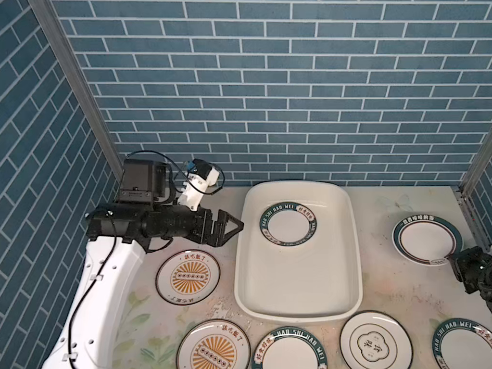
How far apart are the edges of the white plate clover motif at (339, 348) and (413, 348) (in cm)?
18.4
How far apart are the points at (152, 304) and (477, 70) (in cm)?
108.0
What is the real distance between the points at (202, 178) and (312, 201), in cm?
57.5
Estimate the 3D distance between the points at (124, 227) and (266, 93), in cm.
65.0
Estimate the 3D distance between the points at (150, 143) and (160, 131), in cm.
6.4
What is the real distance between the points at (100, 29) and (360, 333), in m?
0.99
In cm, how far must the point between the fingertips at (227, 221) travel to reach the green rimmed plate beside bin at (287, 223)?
41.0
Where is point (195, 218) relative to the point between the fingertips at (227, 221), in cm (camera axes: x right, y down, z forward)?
-4.2, -0.6, -9.3
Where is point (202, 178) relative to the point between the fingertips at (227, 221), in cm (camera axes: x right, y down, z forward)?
-3.1, -7.8, -9.0
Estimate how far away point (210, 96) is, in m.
1.00
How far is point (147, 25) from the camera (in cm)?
85.9
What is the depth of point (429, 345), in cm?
88.9
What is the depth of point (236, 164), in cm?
120.1
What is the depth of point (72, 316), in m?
0.43
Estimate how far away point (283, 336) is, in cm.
88.8
